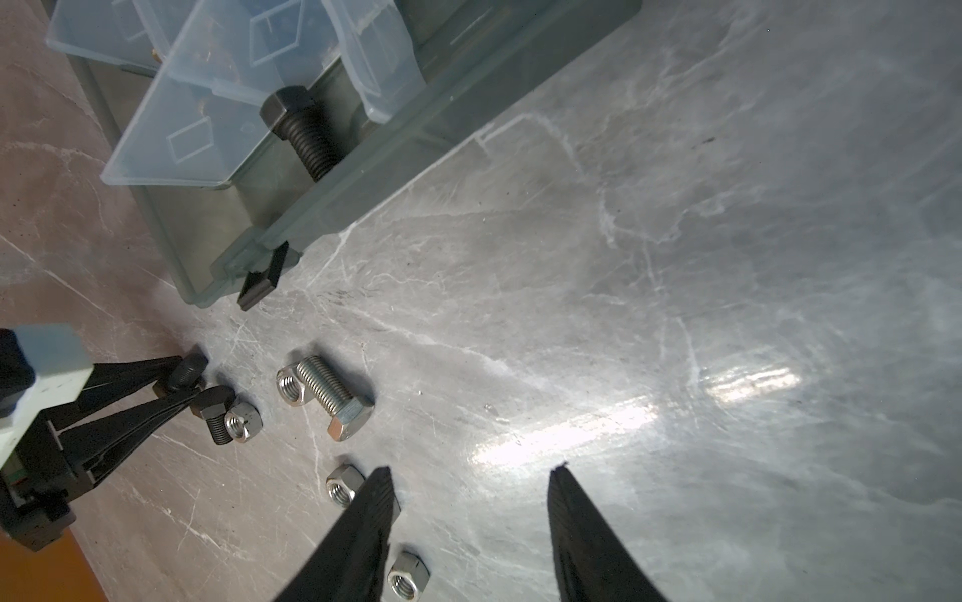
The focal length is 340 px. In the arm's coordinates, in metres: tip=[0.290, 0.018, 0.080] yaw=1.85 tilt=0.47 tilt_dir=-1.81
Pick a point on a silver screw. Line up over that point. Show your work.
Silver screw: pixel (332, 393)
Where the gripper would land: (535, 375)
Gap right in the picture ≈ -0.115 m
Gap up in the picture ≈ -0.028 m
Picture right, in the arm's axes = (cos(yaw), sin(yaw)) = (cos(1.85), sin(1.85)) = (-0.276, 0.961)
Picture up, in the arm's axes = (-sin(yaw), cos(yaw)) = (-0.961, -0.276)
Move = gap right · picture right + gap up · picture up = -0.115 · (-0.276, 0.961) + (-0.028) · (-0.961, -0.276) = (0.059, -0.103) m
New position = tip + move = (0.290, 0.018) + (0.059, -0.103) = (0.349, -0.085) m
Length of the move = √(0.059² + (-0.103)²) = 0.119 m
Lined up before the move (within 0.02 m)? 0.119 ≥ 0.02, so no
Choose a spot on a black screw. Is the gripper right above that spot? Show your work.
Black screw: pixel (302, 133)
Where the gripper would land: (535, 375)
Gap right in the picture ≈ -0.110 m
Gap up in the picture ≈ 0.102 m
Picture right, in the arm's axes = (cos(yaw), sin(yaw)) = (cos(1.85), sin(1.85)) = (-0.276, 0.961)
Picture up, in the arm's axes = (-sin(yaw), cos(yaw)) = (-0.961, -0.276)
Move = gap right · picture right + gap up · picture up = -0.110 · (-0.276, 0.961) + 0.102 · (-0.961, -0.276) = (-0.068, -0.134) m
New position = tip + move = (0.290, 0.018) + (-0.068, -0.134) = (0.222, -0.116) m
Length of the move = √((-0.068)² + (-0.134)²) = 0.150 m
Lined up (within 0.02 m)? 0.150 ≥ 0.02, so no
